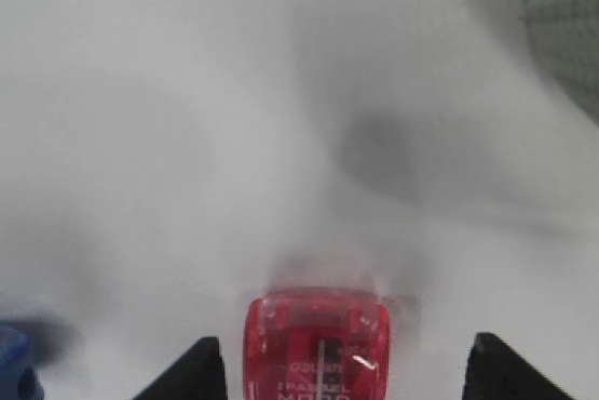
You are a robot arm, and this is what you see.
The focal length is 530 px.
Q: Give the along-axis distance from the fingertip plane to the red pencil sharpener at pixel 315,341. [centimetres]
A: 0.7 centimetres.
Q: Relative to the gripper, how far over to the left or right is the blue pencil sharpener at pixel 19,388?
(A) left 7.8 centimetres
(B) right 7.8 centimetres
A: A
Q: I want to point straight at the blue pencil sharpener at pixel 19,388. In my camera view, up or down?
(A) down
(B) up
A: A
